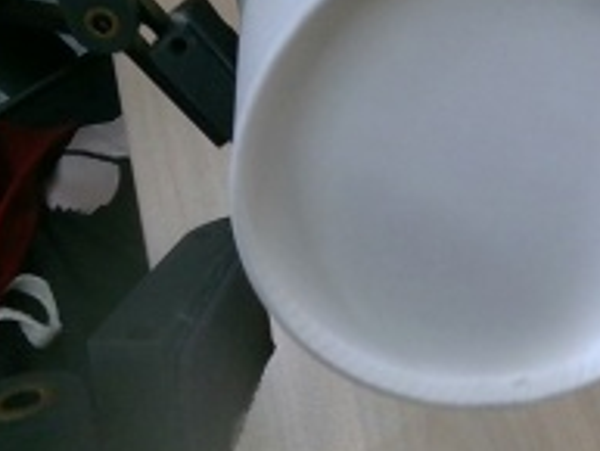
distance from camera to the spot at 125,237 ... 32 centimetres.
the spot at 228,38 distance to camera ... 12 centimetres.
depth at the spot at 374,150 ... 7 centimetres.
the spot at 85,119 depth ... 44 centimetres.
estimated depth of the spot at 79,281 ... 29 centimetres.
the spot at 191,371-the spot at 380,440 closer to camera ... The spot at 191,371.
